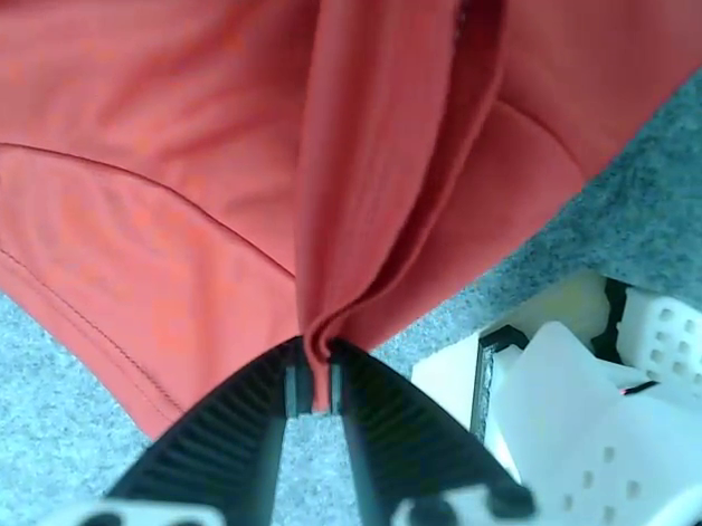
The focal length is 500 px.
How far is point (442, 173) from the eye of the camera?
0.479 feet

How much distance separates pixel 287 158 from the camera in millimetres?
162

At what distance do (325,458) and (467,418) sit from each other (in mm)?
64

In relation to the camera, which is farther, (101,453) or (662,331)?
(101,453)

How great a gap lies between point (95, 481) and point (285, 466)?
84mm

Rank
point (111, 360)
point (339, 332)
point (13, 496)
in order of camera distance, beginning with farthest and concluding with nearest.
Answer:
point (13, 496), point (111, 360), point (339, 332)

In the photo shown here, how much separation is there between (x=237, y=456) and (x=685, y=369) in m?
0.175

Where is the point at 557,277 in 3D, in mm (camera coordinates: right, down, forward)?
(74, 5, 182)

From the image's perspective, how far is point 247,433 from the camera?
0.096 meters

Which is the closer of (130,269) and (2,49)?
(2,49)

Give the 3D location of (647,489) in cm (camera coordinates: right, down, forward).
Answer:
(6.4, 4.9, 10.9)

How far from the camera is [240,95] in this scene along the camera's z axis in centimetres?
15.8

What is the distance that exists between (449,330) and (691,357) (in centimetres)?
8.9

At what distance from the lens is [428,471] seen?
3.29 inches

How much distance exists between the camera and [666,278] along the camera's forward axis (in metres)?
0.180

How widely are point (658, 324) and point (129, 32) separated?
0.657 feet

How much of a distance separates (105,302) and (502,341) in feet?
0.506

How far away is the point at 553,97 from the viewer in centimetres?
15.0

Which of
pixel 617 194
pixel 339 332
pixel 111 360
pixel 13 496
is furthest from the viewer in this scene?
pixel 13 496

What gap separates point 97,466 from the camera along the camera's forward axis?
0.219 metres

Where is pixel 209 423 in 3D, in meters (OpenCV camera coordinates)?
(-0.027, 0.031, 0.096)

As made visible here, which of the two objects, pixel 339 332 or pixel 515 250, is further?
pixel 515 250

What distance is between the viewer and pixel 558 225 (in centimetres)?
17.8
